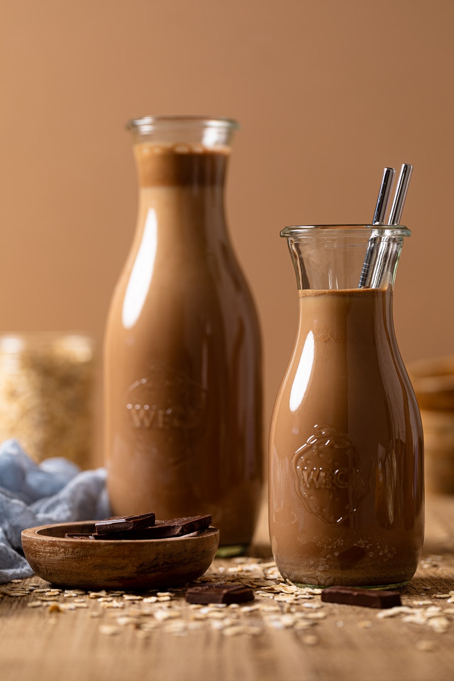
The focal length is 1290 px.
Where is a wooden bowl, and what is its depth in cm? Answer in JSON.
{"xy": [117, 558], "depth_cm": 63.5}
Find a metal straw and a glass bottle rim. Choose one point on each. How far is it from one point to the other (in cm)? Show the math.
Metal straw: pixel (384, 242), depth ~ 64.6 cm
Glass bottle rim: pixel (345, 230), depth ~ 64.2 cm
Difference across the image ~ 2.1 cm
Depth difference = 64.6 - 64.2 = 0.4 cm
Straight-line distance = sqrt(difference across the image**2 + depth difference**2) = sqrt(2.1**2 + 0.4**2) = 2.1 cm
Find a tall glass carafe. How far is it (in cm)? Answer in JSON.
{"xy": [183, 341], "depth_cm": 75.4}
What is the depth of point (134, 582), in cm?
64.0
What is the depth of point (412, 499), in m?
0.647
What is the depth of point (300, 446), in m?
0.646
